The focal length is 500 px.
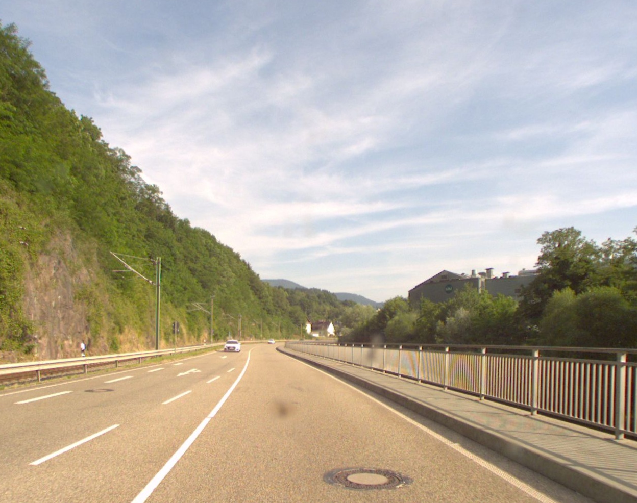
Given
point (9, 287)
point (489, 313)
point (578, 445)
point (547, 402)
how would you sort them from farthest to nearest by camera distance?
point (489, 313) > point (9, 287) > point (547, 402) > point (578, 445)

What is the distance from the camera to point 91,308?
3934 centimetres

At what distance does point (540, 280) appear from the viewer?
56577mm

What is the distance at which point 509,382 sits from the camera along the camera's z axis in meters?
9.70

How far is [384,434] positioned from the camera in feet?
23.8

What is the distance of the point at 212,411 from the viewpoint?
376 inches

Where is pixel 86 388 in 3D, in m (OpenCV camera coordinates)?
(-6.86, 3.95, 13.53)

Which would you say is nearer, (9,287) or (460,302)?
(9,287)

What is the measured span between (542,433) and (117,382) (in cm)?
1318

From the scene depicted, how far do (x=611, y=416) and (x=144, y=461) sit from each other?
6205 millimetres

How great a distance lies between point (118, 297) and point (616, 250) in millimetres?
51821

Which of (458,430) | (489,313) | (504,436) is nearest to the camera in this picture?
(504,436)

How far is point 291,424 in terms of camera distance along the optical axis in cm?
805

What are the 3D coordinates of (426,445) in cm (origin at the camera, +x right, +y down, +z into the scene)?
(147, 261, 655)

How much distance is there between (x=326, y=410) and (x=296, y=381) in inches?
269

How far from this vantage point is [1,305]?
25.9 m

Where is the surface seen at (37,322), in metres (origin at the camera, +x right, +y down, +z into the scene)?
(-18.23, 4.45, 30.15)

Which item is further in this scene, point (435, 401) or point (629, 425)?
point (435, 401)

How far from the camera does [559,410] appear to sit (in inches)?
309

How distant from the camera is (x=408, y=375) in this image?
53.1ft

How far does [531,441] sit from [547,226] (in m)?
58.1

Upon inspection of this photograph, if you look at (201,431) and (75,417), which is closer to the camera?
(201,431)

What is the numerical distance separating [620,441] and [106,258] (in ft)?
174
